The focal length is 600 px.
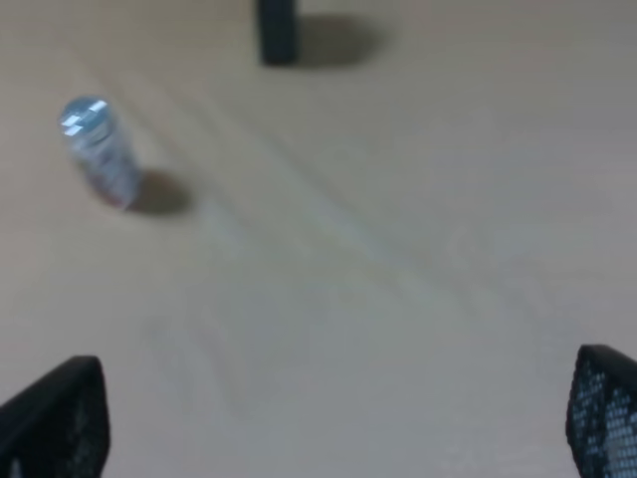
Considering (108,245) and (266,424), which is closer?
(266,424)

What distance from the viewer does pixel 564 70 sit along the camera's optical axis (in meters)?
0.56

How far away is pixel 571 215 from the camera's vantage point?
479mm

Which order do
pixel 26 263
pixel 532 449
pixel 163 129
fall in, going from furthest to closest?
pixel 163 129 > pixel 26 263 > pixel 532 449

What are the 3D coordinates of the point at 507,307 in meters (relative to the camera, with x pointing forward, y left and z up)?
(0.436, -0.133, -0.048)

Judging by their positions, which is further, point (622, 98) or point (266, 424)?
point (622, 98)

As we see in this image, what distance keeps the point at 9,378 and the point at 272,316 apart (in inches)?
6.92

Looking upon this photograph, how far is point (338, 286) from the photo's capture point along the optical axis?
1.448 feet

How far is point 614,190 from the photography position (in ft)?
1.61

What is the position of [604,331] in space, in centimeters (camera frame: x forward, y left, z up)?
(42.9, -19.9, -6.4)

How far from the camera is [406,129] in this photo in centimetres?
51.9

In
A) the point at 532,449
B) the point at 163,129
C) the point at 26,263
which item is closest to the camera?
the point at 532,449

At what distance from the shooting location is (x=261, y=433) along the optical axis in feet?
1.27

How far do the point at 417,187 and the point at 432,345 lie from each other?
0.440 feet

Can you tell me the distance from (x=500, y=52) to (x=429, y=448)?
37.1cm

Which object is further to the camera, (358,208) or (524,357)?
(358,208)

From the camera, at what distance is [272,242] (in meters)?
0.46

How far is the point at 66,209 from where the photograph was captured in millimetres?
470

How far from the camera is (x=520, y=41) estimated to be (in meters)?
0.58

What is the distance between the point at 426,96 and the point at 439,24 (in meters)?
0.09

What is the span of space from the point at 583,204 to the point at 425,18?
240 mm

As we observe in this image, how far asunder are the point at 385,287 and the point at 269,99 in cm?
20.5

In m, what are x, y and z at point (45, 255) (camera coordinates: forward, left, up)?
(0.449, 0.202, -0.011)
